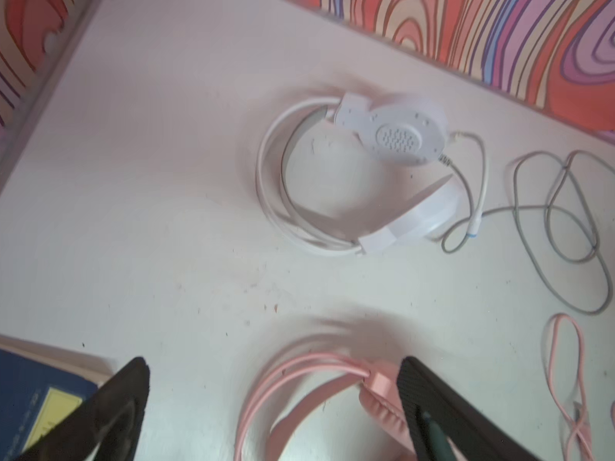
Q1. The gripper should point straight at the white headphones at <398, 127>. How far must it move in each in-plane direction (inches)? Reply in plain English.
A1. Depth aside, aligning with the white headphones at <398, 127> needs a move of 5.8 inches to the right and 2.0 inches up.

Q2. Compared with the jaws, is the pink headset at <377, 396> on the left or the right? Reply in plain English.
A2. In the photo, the pink headset at <377, 396> is found to the right of the gripper.

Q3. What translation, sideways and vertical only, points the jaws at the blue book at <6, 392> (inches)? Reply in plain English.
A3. The sideways and vertical offset from the gripper's axis to the blue book at <6, 392> is 9.0 inches to the left and 5.1 inches down.

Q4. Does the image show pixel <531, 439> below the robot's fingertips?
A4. Yes.

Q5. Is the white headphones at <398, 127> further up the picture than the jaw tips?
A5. Yes.

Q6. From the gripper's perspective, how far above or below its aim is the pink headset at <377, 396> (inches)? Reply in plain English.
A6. Aligning the fingers with the pink headset at <377, 396>, as seen in the wrist camera, takes a vertical move of 5.9 inches down.

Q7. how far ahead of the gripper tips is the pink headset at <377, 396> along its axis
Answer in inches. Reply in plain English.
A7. The approach depth from the fingertips to the pink headset at <377, 396> is about 3.3 inches.

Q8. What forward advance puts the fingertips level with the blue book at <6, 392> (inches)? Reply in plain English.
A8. Projected onto the approach axis, the distance from the fingertips to the blue book at <6, 392> comes to 3.1 inches.

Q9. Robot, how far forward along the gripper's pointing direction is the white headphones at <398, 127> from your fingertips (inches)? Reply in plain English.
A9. The forward distance from the fingertips along the tool axis to the white headphones at <398, 127> is 9.8 inches.

